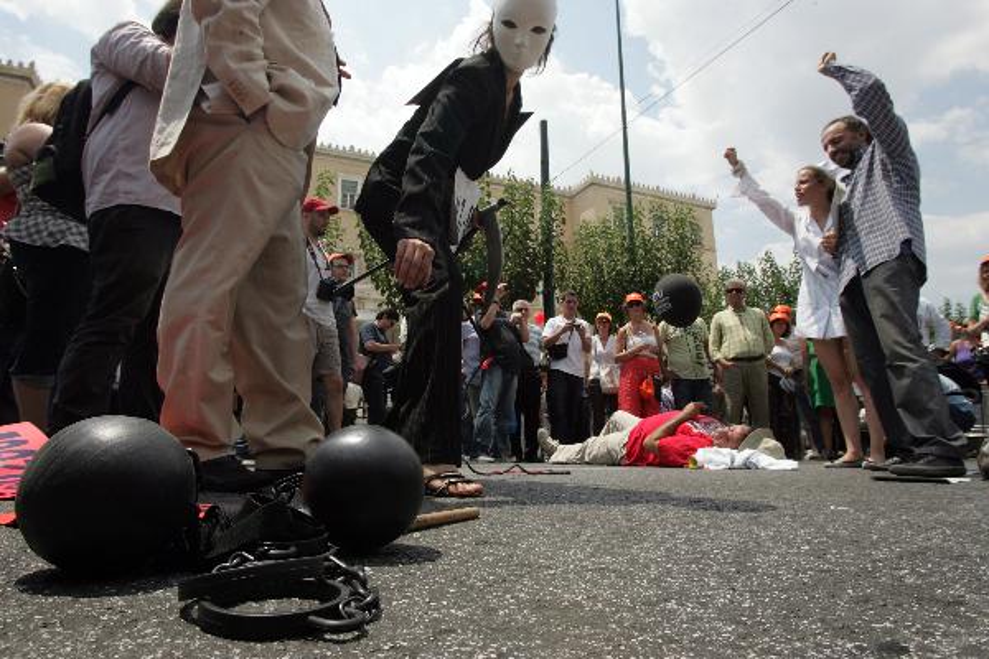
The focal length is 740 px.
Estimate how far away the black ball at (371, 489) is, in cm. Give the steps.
Opposite edges: (364, 424), (363, 554)
True span ≈ 29.0 cm
Apparent span = √((364 − 363)² + (554 − 424)²) = 130 px
Depth = focal length × true span ÷ apparent span = 740 × 29.0 ÷ 130 = 165.1 cm
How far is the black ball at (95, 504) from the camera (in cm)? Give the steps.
Opposite edges: (14, 497), (198, 497)
True span ≈ 33.8 cm
Apparent span = 198 − 14 = 184 px
Depth = focal length × true span ÷ apparent span = 740 × 33.8 ÷ 184 = 135.9 cm
